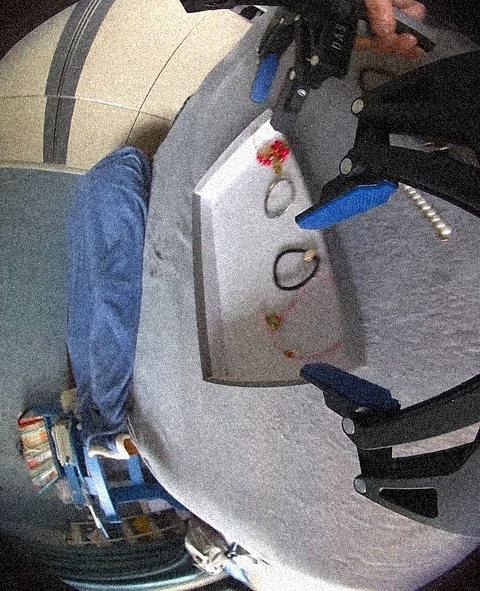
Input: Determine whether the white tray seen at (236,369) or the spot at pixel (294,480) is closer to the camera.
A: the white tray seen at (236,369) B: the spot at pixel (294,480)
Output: B
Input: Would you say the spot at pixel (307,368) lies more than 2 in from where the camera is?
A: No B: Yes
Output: B
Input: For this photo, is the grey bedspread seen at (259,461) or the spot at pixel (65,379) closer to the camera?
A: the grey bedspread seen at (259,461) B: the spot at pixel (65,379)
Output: A
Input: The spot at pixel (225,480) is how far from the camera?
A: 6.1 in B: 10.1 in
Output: B
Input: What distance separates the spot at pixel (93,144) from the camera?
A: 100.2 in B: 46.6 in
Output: B
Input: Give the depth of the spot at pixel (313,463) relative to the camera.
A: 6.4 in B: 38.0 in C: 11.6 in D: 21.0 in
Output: A
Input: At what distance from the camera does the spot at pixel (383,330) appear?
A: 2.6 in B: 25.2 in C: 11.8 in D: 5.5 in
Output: D
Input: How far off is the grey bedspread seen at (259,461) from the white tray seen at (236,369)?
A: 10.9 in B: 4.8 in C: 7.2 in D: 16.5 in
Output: B
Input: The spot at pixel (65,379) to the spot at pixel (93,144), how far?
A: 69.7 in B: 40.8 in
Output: A
